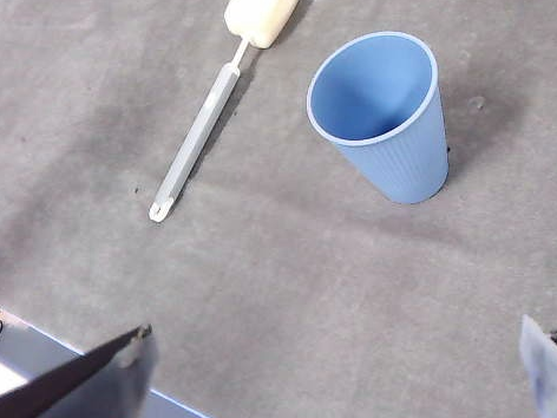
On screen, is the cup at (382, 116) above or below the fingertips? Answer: above
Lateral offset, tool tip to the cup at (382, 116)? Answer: 3.0 cm to the right
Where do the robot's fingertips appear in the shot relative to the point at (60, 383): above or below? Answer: above
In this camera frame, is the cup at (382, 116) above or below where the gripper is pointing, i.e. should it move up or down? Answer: up
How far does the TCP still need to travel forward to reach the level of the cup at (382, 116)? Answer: approx. 29.1 cm
